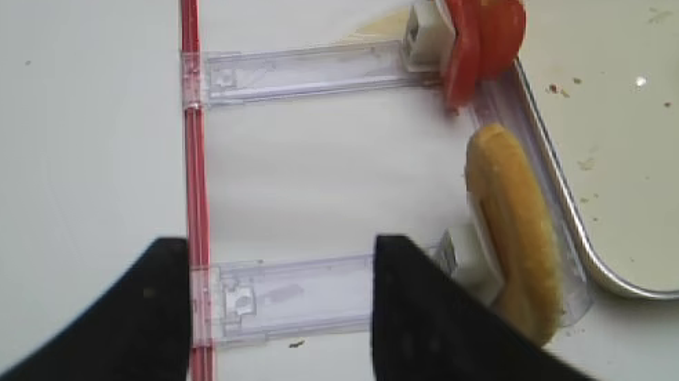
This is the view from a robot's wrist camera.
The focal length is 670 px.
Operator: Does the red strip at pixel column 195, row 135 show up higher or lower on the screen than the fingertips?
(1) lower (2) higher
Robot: (2) higher
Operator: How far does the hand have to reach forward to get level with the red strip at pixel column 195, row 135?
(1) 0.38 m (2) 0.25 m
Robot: (2) 0.25 m
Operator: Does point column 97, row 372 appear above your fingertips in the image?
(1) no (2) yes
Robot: (1) no
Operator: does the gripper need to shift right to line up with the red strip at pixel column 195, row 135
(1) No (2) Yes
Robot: (1) No
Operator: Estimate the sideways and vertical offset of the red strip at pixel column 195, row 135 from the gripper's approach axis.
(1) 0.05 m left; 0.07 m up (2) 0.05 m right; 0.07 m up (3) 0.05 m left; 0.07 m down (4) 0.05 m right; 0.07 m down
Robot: (3) 0.05 m left; 0.07 m down
